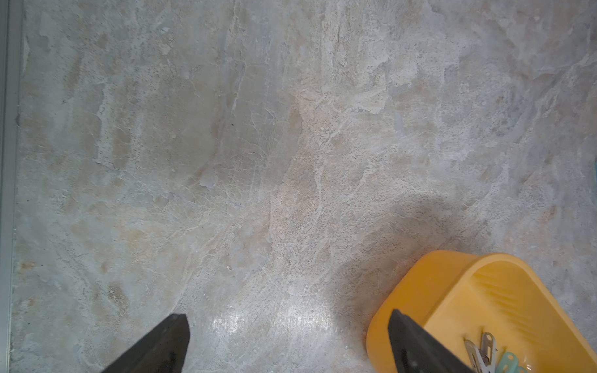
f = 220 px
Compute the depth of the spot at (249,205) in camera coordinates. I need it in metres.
~0.20m.
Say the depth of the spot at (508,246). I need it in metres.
~0.27m.
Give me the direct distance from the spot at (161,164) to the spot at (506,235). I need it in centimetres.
~38cm.
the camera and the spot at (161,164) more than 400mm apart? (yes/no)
No.
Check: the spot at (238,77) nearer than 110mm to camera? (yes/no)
No.
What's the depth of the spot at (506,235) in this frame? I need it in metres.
~0.27m.
